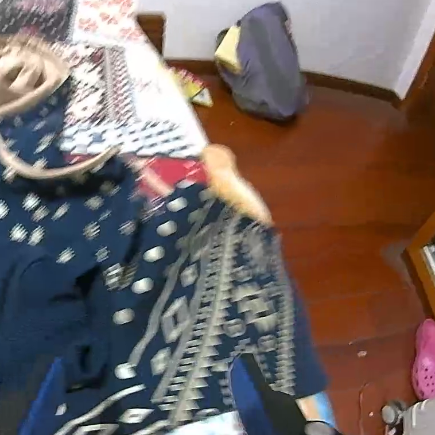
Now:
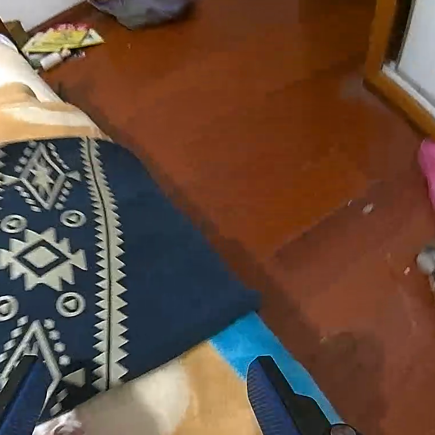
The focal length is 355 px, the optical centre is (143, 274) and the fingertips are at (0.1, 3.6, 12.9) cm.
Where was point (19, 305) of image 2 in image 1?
[245, 329]
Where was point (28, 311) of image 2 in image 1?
[250, 336]
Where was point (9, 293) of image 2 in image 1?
[239, 318]
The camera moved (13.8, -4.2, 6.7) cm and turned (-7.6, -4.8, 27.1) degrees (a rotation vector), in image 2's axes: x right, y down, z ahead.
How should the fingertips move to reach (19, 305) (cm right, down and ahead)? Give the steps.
Same point in image 1: (245, 329)
Lens distortion: small
Corrected for the turn = (245, 329) rotated by (7.6, 4.8, -27.1) degrees = (280, 223)
Disparity in x = 280 - 19 = 261 px
Pixels from centre = 280 - 143 = 137 px
Depth = (focal length * move right - pixels from centre * move ahead) / disparity = (355 * 13.8 - 137 * 6.7) / 261 = (4899 - 917.9) / 261 = 3981.1 / 261 = 15.3 cm
Right of the camera ≈ -5.6 cm
Down from the camera ≈ 1.4 cm
Offset = (right, down, depth) - fingertips = (-5.6, 1.4, 15.3) - (0.1, 3.6, 12.9) = (-5.7, -2.2, 2.4) cm
If I closed now, would that point be between the fingertips? no
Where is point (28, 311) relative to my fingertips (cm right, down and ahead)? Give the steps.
Same point in image 1: (250, 336)
Lens distortion: small
Corrected for the turn = (250, 336) rotated by (7.6, 4.8, -27.1) degrees = (288, 227)
Disparity in x = 288 - 28 = 260 px
Pixels from centre = 288 - 143 = 145 px
Depth = (focal length * move right - pixels from centre * move ahead) / disparity = (355 * 13.8 - 145 * 6.7) / 260 = (4899 - 971.5) / 260 = 3927.5 / 260 = 15.1 cm
Right of the camera ≈ -5.1 cm
Down from the camera ≈ 1.7 cm
Offset = (right, down, depth) - fingertips = (-5.1, 1.7, 15.1) - (0.1, 3.6, 12.9) = (-5.2, -1.9, 2.2) cm
If I closed now, would that point be between the fingertips? no
